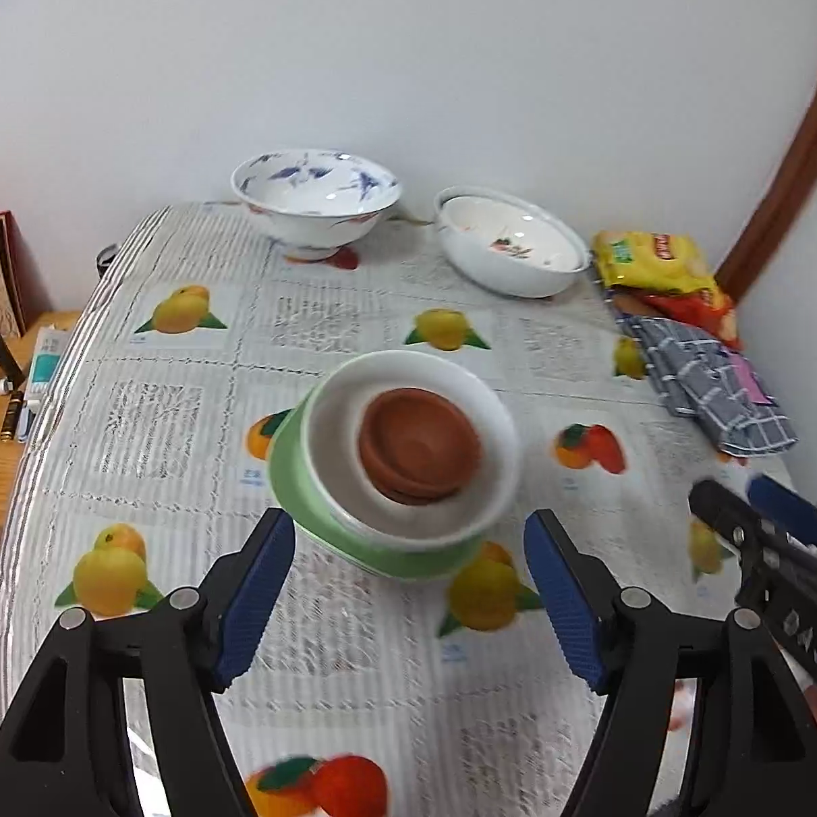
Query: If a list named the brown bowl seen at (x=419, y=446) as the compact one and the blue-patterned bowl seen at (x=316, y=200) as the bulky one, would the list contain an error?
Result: No
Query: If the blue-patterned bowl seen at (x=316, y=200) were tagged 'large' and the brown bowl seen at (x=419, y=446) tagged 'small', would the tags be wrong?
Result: No
